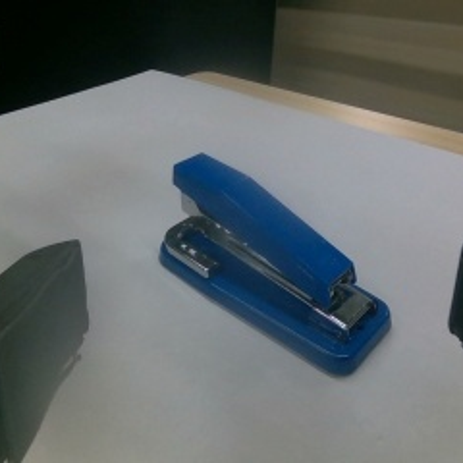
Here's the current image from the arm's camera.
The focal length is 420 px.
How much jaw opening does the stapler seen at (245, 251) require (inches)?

Something like 2.3 in.

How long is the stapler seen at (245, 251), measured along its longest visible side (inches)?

Looks like 5.1 in.

